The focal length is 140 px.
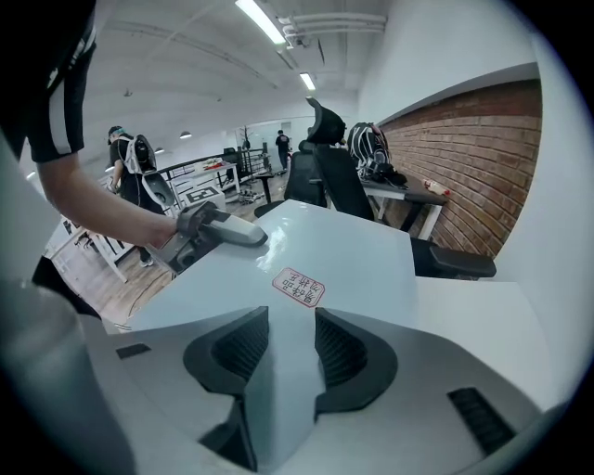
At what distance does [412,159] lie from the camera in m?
1.076

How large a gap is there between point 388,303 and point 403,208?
65.58 inches

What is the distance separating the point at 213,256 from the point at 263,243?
6.4 centimetres

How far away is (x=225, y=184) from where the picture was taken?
3.580 m

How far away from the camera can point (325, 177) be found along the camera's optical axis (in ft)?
1.291

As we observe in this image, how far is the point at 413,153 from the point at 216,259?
71.63 inches

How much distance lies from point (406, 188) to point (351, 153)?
478 mm

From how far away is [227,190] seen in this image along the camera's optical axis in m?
3.566

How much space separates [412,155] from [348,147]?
0.809 metres

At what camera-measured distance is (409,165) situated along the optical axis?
3.759ft

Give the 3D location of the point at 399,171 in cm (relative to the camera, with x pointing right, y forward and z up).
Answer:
(128.6, 139.6, 84.0)

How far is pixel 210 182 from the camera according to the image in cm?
329.5

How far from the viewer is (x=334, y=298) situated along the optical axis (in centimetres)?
12.6

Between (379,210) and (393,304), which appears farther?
(379,210)

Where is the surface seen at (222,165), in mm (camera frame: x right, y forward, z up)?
(-1649, 2776, 1678)

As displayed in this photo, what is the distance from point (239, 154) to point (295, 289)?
423.3cm

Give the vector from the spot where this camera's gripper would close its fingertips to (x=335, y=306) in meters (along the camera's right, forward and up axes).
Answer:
(0.045, 0.015, -0.010)

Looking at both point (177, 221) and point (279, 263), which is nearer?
point (279, 263)

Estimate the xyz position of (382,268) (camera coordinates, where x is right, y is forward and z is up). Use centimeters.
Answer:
(9.9, 14.2, -3.3)

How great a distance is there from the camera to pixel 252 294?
5.07 inches

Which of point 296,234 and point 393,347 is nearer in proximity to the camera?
point 393,347

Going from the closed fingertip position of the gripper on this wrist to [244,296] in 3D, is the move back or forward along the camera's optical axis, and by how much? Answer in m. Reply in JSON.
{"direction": "forward", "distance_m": 0.021}

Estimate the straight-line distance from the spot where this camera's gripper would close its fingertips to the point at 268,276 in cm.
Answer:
4.2

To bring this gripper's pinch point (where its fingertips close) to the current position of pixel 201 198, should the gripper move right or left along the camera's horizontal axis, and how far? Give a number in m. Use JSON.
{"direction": "left", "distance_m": 0.148}

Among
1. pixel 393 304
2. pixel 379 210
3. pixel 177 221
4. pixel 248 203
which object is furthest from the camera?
pixel 248 203

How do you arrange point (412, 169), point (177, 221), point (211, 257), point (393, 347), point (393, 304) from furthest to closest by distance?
point (412, 169)
point (177, 221)
point (211, 257)
point (393, 304)
point (393, 347)

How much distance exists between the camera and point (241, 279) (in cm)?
13.9
